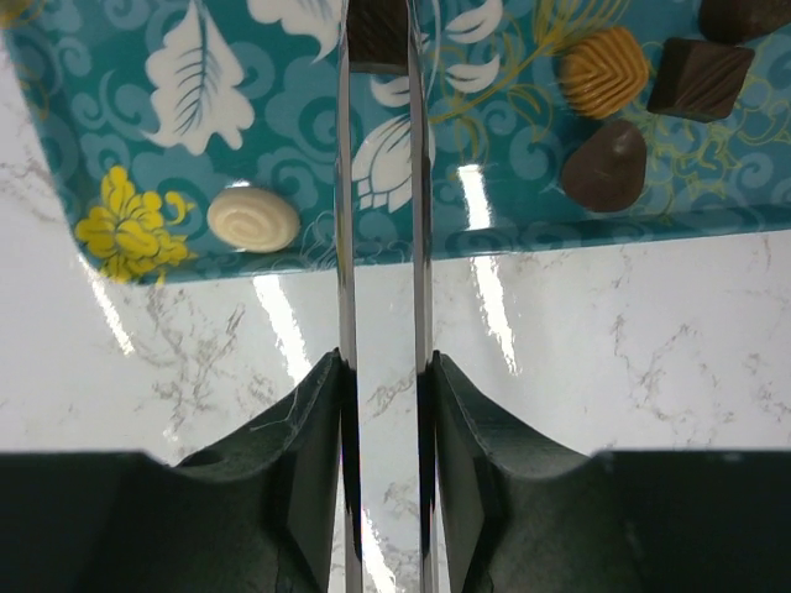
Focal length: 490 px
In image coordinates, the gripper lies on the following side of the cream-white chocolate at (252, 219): right.
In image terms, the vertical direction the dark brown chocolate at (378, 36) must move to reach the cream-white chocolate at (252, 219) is down.
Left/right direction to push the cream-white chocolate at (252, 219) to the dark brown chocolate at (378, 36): right.
